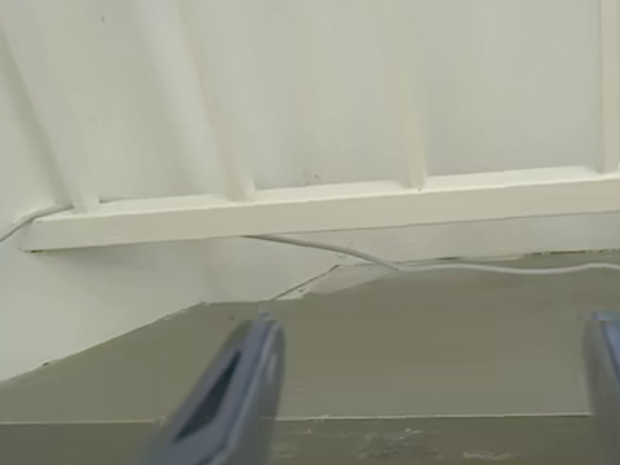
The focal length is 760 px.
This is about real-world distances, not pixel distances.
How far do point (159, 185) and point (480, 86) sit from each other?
1.365 ft

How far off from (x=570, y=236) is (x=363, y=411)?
374mm

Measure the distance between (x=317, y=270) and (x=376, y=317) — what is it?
170 mm

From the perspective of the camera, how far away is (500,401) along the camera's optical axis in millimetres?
703

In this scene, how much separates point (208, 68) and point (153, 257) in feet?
1.01

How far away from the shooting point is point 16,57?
82.6 centimetres

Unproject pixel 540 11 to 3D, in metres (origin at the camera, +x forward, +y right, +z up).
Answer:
(0.881, 0.272, 0.260)

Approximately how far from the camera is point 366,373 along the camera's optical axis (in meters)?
0.79

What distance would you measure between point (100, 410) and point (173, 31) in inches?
17.26

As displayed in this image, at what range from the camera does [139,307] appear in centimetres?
99.7

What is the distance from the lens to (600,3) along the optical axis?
644 mm

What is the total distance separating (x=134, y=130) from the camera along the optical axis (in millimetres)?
928

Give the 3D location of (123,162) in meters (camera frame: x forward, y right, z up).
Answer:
(0.931, -0.217, 0.080)

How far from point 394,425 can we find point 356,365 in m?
0.11

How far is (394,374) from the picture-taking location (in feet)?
2.56

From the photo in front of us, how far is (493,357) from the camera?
76.6 cm

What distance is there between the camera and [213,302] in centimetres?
101.7

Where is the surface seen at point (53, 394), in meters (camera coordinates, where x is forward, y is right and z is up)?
(0.892, -0.292, -0.188)
